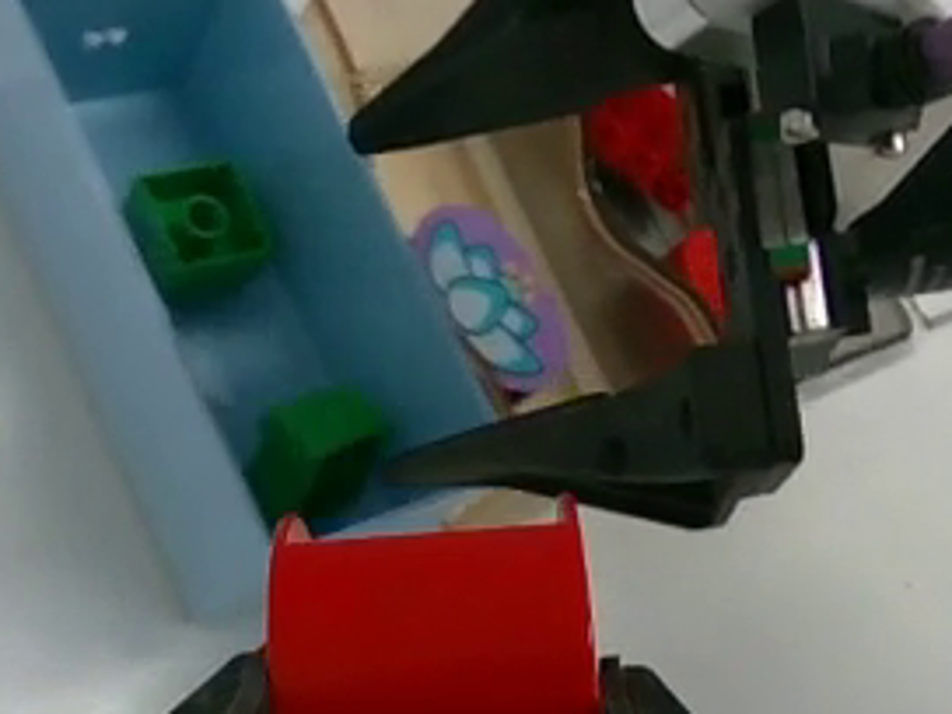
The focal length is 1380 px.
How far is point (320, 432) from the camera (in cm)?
36.5
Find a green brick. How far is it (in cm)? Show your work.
Location: (194, 218)
Opposite edges: (174, 169), (228, 291)
Size in pixels = √((228 − 174)² + (291 − 169)²) = 133 px
Actual size ≈ 3.8 cm
Depth = focal length × actual size ÷ size in pixels = 1380 × 3.8 ÷ 133 = 39.4 cm
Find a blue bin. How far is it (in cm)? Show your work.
Location: (138, 47)
Opposite edges: (56, 309), (367, 165)
Size in pixels = √((367 − 56)² + (309 − 165)²) = 343 px
Actual size ≈ 9.3 cm
Depth = focal length × actual size ÷ size in pixels = 1380 × 9.3 ÷ 343 = 37.4 cm
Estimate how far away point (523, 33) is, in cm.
29.0
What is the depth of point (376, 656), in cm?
13.3
